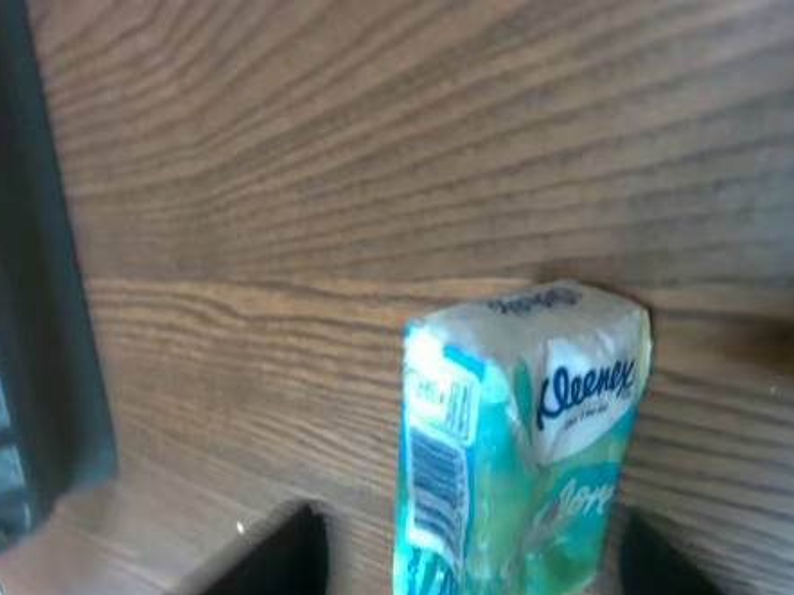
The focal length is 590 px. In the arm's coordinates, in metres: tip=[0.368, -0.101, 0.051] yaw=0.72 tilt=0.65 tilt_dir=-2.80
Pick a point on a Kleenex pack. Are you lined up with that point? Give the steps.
Kleenex pack: at (525, 360)
Spot straight below the gripper: (473, 523)
Error right in the picture ~ 0.005 m
Error up in the picture ~ 0.028 m
Picture right, in the arm's axes = (cos(yaw), sin(yaw)) = (cos(0.72), sin(0.72)) = (0.752, 0.659)
Picture up, in the arm's axes = (-sin(yaw), cos(yaw)) = (-0.659, 0.752)
Move = error right * picture right + error up * picture up = 0.005 * (0.752, 0.659) + 0.028 * (-0.659, 0.752) = (-0.015, 0.024) m
New position = tip + move = (0.368, -0.101) + (-0.015, 0.024) = (0.353, -0.077) m
Distance to move = sqrt((-0.015)**2 + 0.024**2) = 0.028 m
Lined up (within 0.02 m)? 0.028 >= 0.02, so no
